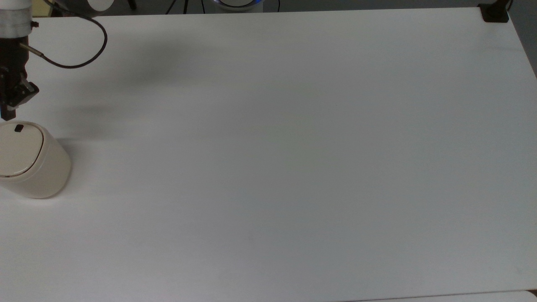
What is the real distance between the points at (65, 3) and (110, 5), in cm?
6.9
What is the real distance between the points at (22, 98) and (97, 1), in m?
0.226
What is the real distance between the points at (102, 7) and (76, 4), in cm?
3.9
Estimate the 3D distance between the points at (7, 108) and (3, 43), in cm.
14.8
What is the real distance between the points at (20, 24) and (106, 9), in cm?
13.3
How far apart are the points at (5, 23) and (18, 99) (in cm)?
14.2
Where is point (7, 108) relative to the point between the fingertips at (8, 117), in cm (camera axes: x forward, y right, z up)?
-2.0, 1.3, 1.4
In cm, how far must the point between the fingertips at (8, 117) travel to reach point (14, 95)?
5.4
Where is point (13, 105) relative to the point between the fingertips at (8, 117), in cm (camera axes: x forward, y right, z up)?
-3.9, 3.7, 1.7
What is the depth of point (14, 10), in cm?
58.0
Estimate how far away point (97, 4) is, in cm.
60.7
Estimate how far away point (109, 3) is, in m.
0.627
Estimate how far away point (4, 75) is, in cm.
64.9
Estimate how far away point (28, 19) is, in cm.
61.0
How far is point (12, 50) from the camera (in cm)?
61.9
